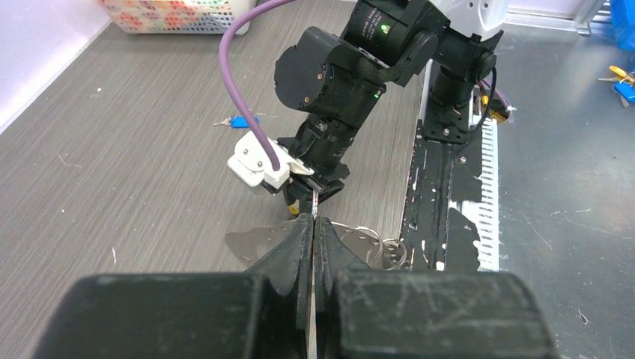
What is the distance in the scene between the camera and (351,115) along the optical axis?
0.33 m

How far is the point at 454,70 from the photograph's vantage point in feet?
1.55

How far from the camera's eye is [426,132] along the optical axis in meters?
0.53

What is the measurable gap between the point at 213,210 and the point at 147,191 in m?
0.12

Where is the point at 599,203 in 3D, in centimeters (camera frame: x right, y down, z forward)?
(40.1, 3.2, 45.4)

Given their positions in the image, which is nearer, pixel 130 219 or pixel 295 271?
pixel 295 271

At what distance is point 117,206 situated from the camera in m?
0.48

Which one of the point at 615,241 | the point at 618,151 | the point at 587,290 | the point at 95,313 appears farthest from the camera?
the point at 618,151

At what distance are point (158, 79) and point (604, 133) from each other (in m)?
0.79

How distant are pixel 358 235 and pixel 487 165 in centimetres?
23.5

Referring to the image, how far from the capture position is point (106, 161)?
0.53 meters

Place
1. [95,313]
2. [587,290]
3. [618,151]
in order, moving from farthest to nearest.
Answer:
[618,151]
[587,290]
[95,313]

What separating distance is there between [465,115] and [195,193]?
0.45 metres

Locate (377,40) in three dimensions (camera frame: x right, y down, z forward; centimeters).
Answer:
(5.7, -13.3, 30.5)

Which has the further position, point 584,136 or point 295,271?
point 584,136

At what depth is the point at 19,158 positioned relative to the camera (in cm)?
53.8

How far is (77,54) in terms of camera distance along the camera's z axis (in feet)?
2.22

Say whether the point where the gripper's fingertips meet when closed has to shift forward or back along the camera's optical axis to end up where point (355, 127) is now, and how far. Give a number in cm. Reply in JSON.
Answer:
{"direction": "forward", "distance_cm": 19.7}

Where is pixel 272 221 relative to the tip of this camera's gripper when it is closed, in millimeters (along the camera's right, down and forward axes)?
(-62, 39, 311)

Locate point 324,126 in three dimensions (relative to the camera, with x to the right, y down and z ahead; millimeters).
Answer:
(8, -57, 335)

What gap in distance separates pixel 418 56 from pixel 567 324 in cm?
35.5

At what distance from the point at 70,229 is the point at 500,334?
1.898 feet

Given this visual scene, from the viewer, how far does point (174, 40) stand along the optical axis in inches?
27.19

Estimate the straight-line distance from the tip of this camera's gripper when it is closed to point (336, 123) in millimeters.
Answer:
205

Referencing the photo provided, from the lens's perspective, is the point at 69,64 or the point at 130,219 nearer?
the point at 130,219

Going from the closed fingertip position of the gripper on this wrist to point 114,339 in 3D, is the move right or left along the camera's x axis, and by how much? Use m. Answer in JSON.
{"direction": "left", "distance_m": 0.017}

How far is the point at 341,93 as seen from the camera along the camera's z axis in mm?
299
